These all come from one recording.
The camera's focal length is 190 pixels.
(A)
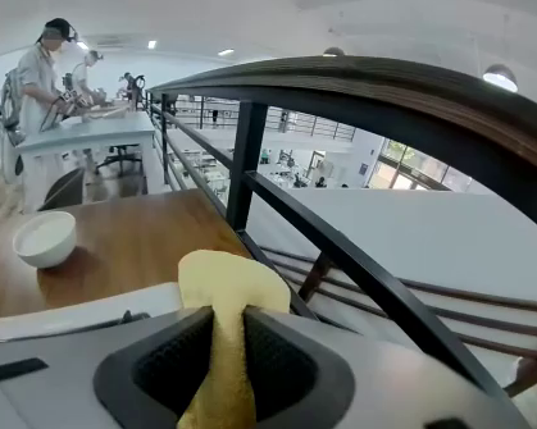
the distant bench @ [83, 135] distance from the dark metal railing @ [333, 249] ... 118.2 centimetres.
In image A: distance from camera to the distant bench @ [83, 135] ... 65.9 centimetres.
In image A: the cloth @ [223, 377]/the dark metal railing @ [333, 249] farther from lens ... The dark metal railing.
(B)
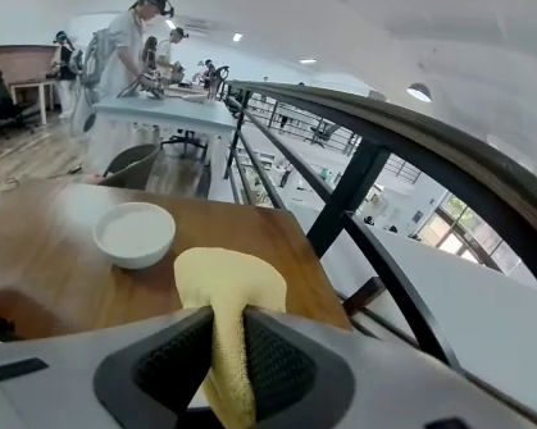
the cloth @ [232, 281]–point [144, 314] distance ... 13.7 centimetres.
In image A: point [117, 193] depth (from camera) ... 152.9 centimetres.
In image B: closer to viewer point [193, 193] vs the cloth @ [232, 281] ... The cloth @ [232, 281].
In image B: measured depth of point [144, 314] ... 16.5 centimetres.
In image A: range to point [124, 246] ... 24.0 centimetres.
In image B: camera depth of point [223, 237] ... 30.7 centimetres.
